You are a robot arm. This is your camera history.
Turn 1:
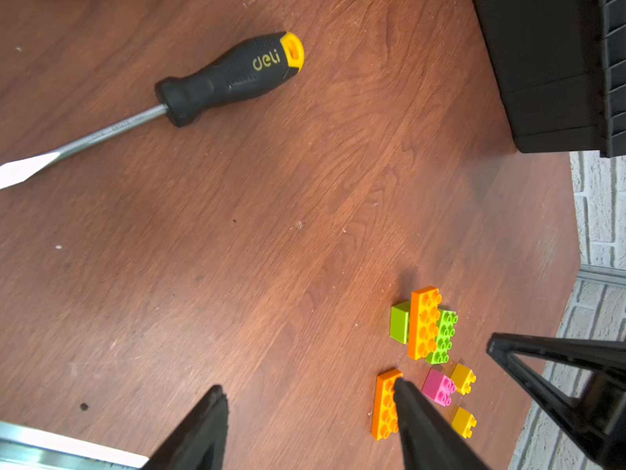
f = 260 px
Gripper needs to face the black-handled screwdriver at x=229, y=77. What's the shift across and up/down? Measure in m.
left 0.046 meters / up 0.097 meters
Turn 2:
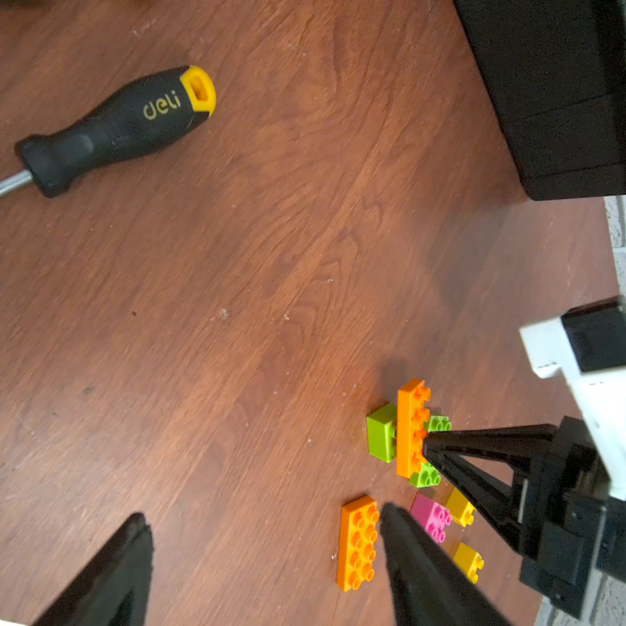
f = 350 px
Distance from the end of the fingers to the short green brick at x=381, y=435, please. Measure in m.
approx. 0.206 meters
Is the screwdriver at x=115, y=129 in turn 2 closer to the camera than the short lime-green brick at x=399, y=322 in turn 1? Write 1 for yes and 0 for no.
1
